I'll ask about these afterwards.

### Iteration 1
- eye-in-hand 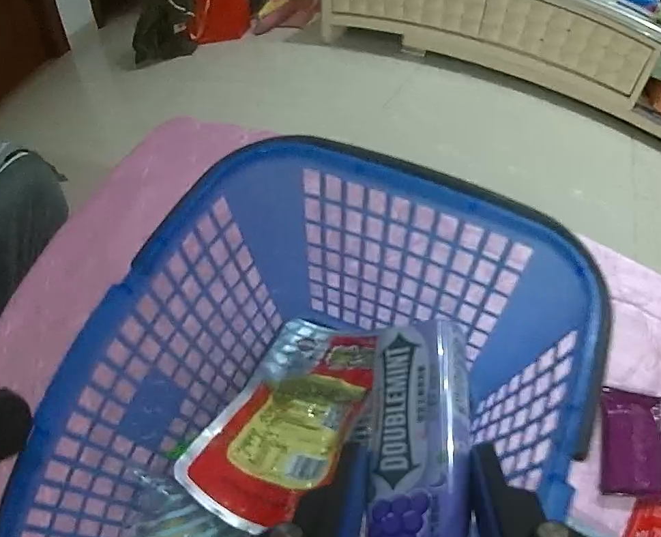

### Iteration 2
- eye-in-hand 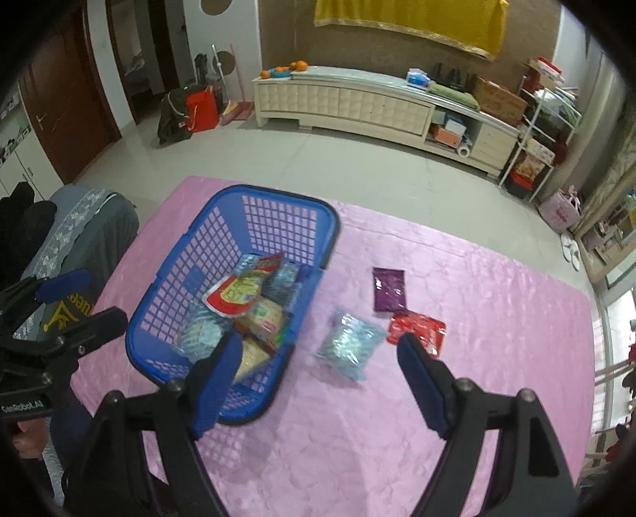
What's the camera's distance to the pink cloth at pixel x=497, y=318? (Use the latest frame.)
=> 32.7 centimeters
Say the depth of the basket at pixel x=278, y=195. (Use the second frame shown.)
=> 28.7 centimeters
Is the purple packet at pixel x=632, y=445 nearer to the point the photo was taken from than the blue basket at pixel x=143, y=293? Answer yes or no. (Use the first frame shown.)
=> no
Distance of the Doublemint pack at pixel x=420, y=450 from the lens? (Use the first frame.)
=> 10.4 centimeters
